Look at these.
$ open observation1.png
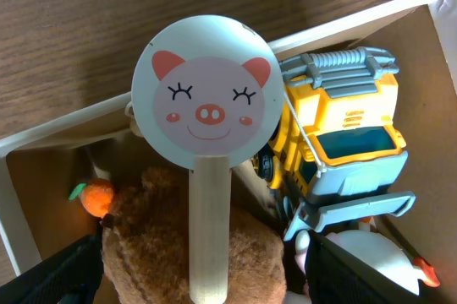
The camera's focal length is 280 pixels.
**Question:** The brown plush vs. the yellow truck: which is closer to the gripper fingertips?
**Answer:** The brown plush

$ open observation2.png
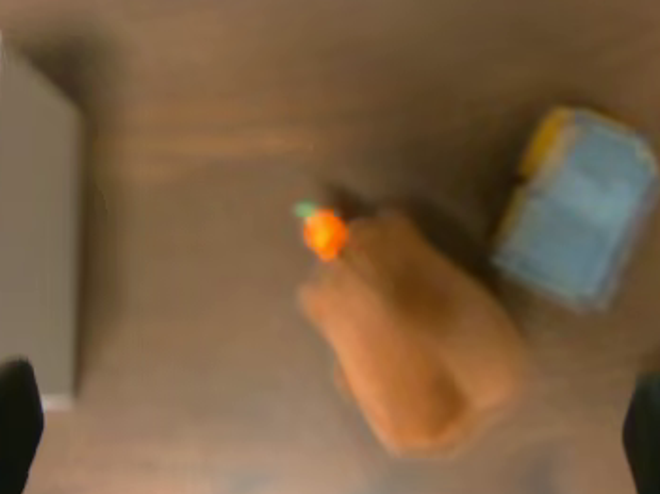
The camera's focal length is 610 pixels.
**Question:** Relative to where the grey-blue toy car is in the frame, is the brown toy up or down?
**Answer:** Down

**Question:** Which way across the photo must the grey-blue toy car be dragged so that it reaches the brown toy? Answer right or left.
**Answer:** Left

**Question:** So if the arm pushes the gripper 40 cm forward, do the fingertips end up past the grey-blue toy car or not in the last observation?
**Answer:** Yes

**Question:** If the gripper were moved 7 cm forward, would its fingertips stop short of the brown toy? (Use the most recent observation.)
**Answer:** Yes

